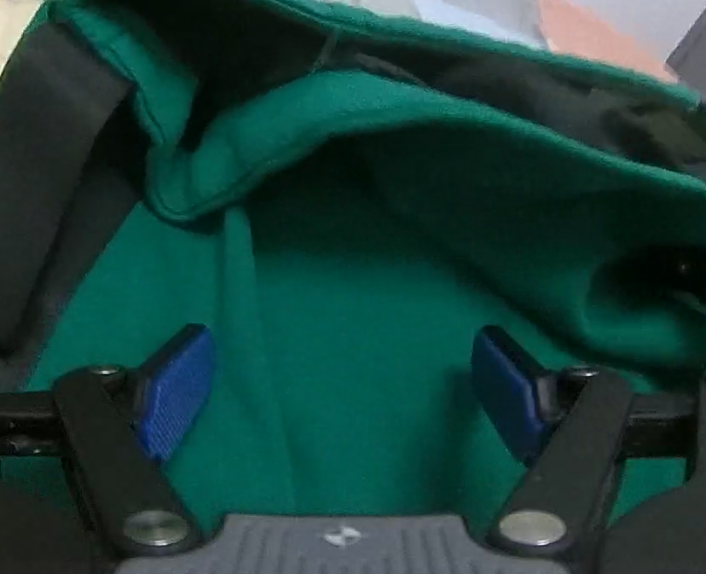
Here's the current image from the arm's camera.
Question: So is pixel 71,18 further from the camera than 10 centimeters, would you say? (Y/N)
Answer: Y

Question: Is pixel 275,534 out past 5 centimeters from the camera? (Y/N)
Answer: Y

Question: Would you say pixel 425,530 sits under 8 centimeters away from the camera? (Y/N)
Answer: Y

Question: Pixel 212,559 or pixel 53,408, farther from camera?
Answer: Pixel 53,408, it's more distant.

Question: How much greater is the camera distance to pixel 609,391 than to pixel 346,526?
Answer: About 3.0 centimeters further away.

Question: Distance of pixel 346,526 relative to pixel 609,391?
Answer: Just about 5.2 centimeters.

